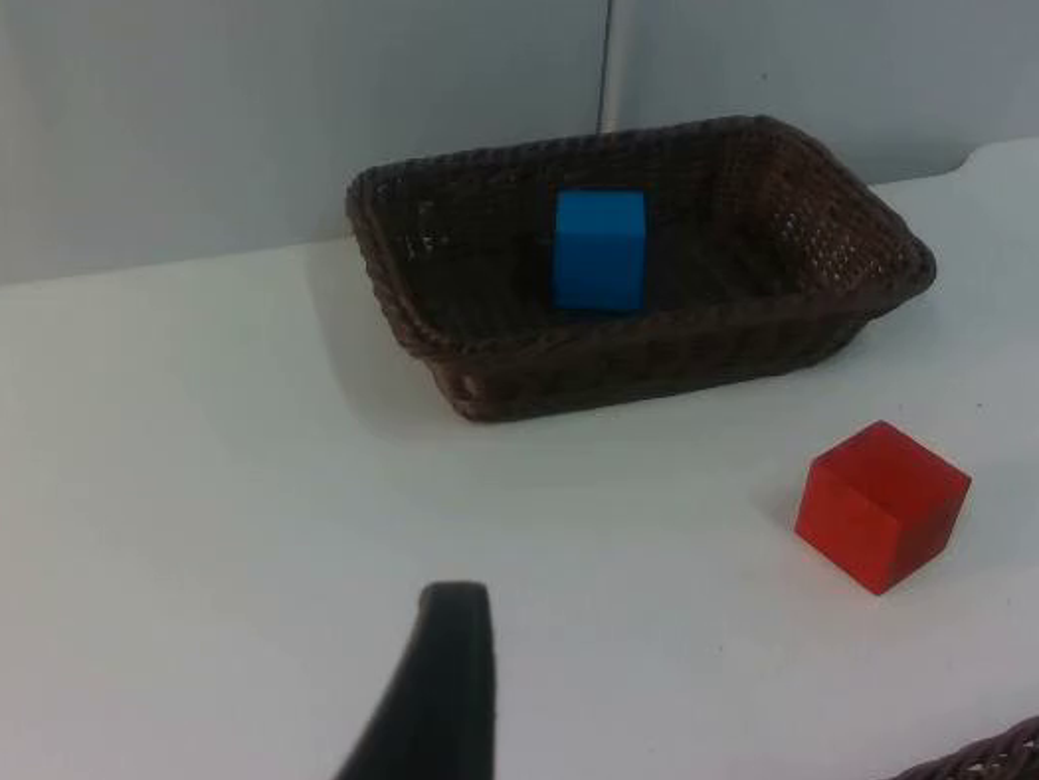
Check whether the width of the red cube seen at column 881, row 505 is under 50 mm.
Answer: No
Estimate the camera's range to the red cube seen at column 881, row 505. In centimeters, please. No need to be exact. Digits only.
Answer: 53
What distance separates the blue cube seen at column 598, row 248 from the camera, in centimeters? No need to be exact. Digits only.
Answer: 67
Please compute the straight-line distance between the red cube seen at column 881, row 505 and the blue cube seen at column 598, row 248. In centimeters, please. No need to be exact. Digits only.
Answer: 21
